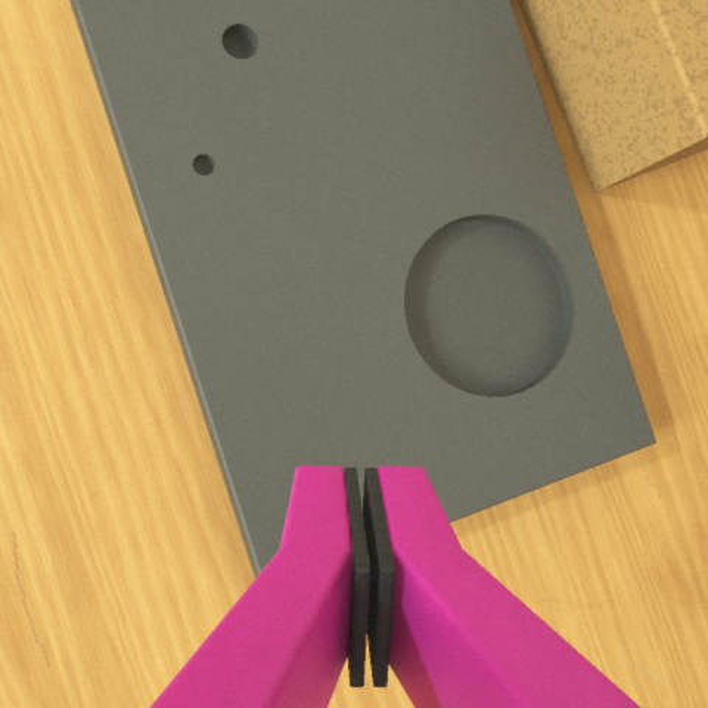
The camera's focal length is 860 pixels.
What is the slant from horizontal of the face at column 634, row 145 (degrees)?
90
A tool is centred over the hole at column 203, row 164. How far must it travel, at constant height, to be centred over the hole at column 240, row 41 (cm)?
3.1
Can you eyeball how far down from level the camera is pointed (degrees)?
73
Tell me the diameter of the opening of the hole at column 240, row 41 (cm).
0.9
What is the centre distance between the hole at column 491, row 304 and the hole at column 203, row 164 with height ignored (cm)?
7.6
